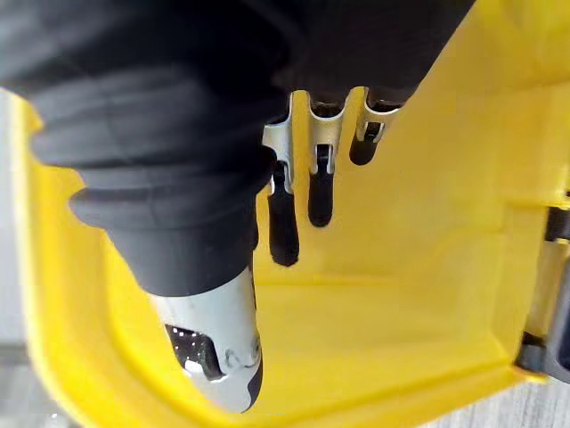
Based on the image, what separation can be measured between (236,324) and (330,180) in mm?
94

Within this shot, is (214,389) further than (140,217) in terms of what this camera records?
Yes

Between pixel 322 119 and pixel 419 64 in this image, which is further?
pixel 322 119

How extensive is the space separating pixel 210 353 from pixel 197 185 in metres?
0.04

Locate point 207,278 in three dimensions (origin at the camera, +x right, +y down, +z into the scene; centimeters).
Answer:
(-1.6, 1.2, 6.0)

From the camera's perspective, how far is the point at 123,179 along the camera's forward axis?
0.05m

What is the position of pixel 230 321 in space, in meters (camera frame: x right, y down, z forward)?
(-0.012, 0.025, 0.068)

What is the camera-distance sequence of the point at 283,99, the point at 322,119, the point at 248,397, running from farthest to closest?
the point at 322,119
the point at 248,397
the point at 283,99

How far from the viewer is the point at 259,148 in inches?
2.28

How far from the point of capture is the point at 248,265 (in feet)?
0.22

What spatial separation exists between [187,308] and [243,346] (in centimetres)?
2.1

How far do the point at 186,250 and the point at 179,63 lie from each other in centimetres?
3.3

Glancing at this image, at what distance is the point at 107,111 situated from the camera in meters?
0.04

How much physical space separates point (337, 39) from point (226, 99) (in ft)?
0.10

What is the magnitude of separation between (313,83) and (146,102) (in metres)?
0.04

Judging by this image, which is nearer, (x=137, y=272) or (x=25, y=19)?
(x=25, y=19)

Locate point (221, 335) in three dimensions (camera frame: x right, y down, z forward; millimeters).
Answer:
(-14, 28, 68)

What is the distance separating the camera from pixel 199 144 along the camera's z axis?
0.05 metres

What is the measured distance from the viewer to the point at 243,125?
5.0cm

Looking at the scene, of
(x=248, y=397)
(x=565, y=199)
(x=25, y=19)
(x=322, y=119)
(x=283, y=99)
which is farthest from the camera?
(x=565, y=199)

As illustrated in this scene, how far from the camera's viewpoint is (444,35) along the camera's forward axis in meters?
0.06

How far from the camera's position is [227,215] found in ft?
0.18

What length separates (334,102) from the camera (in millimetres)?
102
